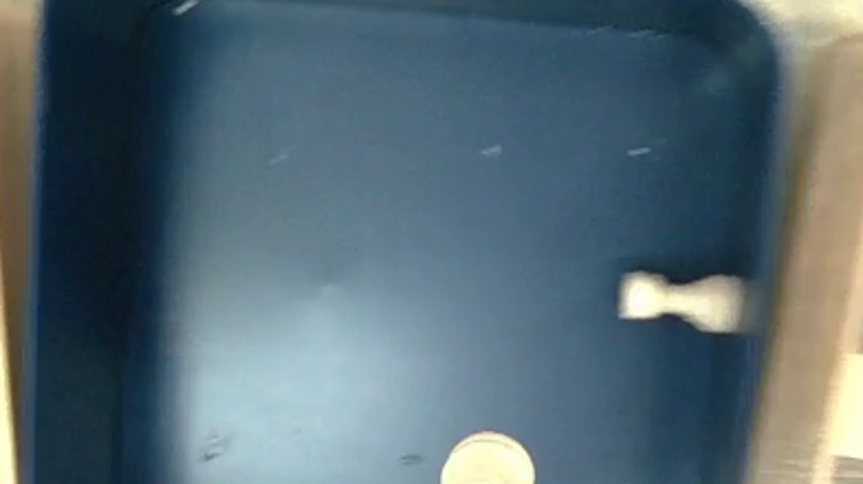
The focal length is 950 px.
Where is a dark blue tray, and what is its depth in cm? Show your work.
Location: (375, 148)
Edge pixels: (32, 299), (687, 327)
Apparent span = √((687 - 32)² + (327 - 299)²) = 656 px
Physical span ≈ 18.1 cm
Distance = focal length · physical span / apparent span = 950 · 18.1 / 656 = 26.2 cm
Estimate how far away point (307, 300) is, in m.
0.290
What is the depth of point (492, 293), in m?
0.289
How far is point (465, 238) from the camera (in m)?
0.287
